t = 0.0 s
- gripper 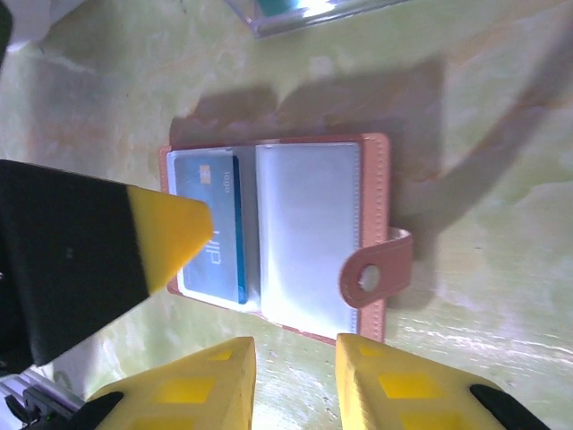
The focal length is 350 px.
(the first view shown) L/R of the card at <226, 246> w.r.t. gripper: Left.
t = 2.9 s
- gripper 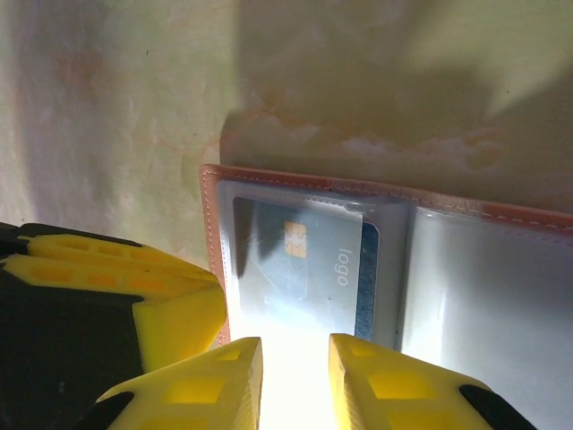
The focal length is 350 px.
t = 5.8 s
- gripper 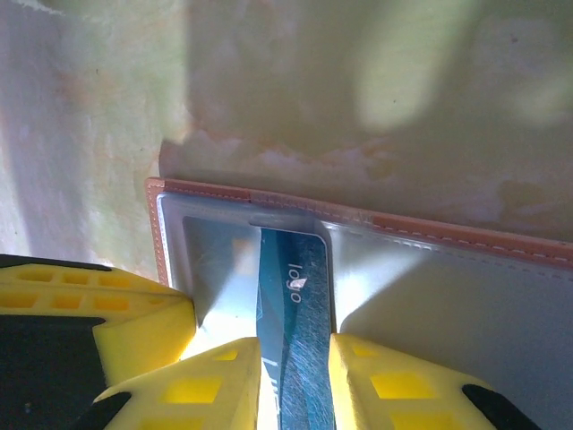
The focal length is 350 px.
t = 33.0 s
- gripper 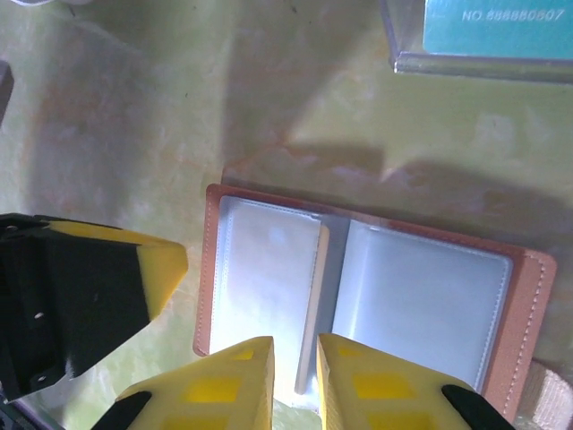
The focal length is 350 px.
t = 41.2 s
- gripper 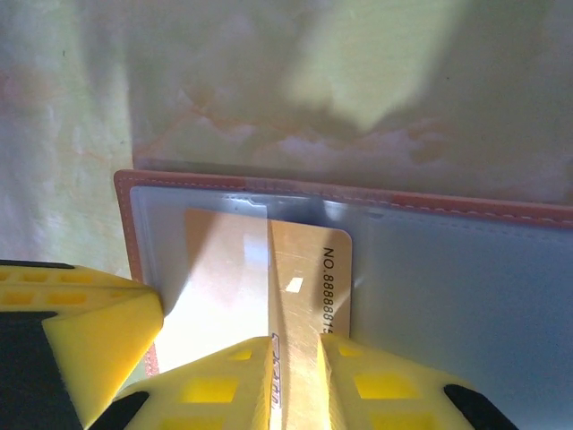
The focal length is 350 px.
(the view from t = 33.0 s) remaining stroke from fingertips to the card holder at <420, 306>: 39 mm.
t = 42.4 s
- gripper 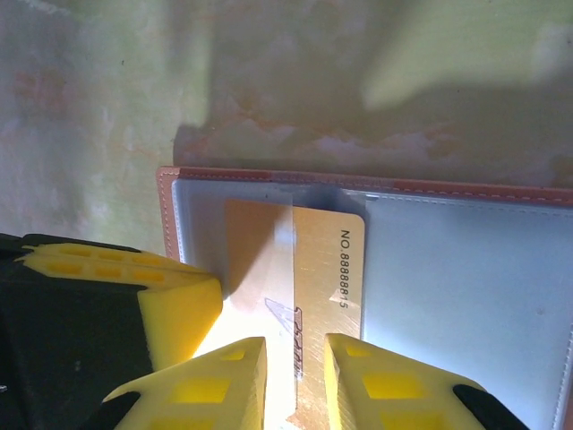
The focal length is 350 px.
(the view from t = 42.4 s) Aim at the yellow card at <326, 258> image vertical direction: Up.
